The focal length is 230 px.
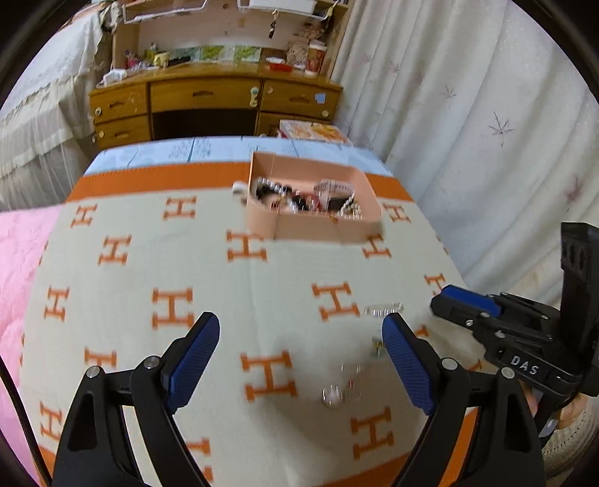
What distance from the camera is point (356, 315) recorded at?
23.9 centimetres

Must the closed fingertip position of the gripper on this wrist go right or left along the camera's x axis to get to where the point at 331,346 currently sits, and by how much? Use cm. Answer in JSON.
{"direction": "right", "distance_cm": 3.3}

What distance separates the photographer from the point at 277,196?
1.068 feet

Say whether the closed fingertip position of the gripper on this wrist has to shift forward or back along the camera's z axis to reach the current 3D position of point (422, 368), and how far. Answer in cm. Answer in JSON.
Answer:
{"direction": "back", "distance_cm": 6.3}

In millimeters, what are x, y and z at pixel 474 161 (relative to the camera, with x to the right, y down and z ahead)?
(348, -183, 329)

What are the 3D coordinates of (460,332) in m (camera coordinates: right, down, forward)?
(0.227, 0.110, 0.250)

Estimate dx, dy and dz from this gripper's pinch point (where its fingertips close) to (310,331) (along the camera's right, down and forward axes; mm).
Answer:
(12, 42, 89)

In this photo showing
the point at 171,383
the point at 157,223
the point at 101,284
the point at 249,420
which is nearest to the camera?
the point at 171,383

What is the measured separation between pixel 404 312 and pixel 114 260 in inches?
14.10

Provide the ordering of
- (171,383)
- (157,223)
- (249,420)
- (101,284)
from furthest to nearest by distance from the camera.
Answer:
(157,223) → (101,284) → (249,420) → (171,383)

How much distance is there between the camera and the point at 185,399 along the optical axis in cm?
6.5

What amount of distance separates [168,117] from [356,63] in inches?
34.85

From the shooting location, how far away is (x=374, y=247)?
1.017 ft

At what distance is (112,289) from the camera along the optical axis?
0.627 feet

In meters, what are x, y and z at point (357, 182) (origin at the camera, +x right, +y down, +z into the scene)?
(0.096, -0.116, 0.352)

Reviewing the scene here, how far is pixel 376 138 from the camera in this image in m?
0.69

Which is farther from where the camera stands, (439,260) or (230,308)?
(439,260)

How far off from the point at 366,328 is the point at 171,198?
30.6cm

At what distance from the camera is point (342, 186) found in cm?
34.8

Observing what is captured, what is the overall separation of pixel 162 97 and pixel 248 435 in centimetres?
110.5

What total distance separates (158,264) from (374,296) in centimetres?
25.2

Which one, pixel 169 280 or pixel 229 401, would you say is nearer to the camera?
pixel 229 401

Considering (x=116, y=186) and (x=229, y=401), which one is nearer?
(x=229, y=401)

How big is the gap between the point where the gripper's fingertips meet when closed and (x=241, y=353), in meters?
0.10

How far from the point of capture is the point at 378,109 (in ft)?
2.34

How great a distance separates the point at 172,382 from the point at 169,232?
235 mm

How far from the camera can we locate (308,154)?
439 mm
